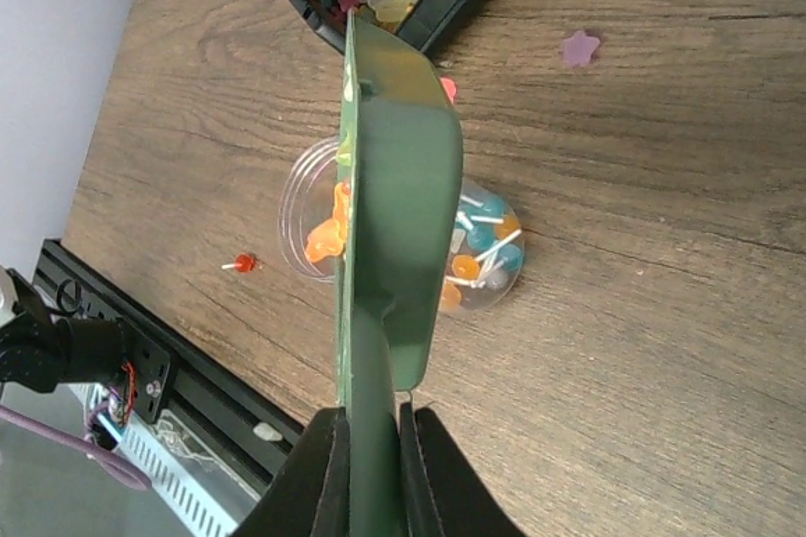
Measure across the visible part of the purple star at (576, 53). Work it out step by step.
Real size ≈ 1.9 cm
Edges: (570, 66), (586, 34)
Apparent size = sqrt((586 - 570)^2 + (66 - 34)^2) = 36 px
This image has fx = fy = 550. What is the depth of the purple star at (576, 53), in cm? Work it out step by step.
Depth = focal length * real size / apparent size = 550 * 1.9 / 36 = 29.0 cm
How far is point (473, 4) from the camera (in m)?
0.33
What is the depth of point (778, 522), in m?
0.22
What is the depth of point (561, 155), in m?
0.30
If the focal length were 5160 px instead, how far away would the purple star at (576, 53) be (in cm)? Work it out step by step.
Depth = focal length * real size / apparent size = 5160 * 1.9 / 36 = 272.3 cm
